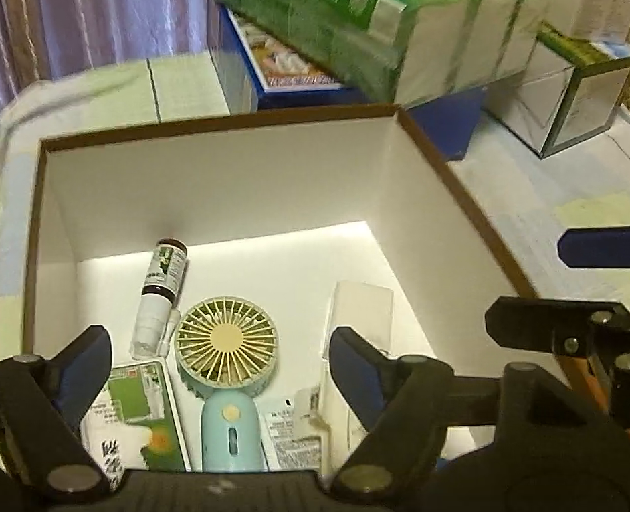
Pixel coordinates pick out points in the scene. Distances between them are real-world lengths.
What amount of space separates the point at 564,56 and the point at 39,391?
0.541 meters

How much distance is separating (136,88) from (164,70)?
0.047 metres

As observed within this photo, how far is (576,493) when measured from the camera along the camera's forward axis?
0.188 ft

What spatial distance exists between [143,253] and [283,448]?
0.591 ft

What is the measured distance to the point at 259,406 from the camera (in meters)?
0.302

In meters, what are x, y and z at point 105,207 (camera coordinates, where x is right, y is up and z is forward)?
(-0.141, 0.032, 0.316)

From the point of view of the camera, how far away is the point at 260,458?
10.18 inches

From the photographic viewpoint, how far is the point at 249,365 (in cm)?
28.5

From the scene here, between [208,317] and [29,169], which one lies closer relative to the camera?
[208,317]

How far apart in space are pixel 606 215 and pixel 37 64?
1.336m

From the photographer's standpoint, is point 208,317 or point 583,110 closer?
point 208,317

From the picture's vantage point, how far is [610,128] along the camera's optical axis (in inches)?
24.11

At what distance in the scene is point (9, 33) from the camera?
1.041 m

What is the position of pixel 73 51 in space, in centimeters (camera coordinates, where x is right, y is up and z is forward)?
(-66.2, 57.3, 118.9)

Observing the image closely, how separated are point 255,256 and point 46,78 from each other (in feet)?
3.811

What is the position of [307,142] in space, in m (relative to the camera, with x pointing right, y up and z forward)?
(-0.004, 0.077, 0.333)

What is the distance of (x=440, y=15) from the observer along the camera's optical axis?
0.329m

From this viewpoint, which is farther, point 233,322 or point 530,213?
point 530,213

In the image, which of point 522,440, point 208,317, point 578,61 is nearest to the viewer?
point 522,440

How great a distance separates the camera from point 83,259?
0.346 meters

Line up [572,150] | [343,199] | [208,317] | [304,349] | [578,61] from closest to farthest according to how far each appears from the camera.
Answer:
[208,317] → [304,349] → [343,199] → [578,61] → [572,150]

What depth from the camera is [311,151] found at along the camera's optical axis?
34.1cm

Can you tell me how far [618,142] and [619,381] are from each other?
0.620m
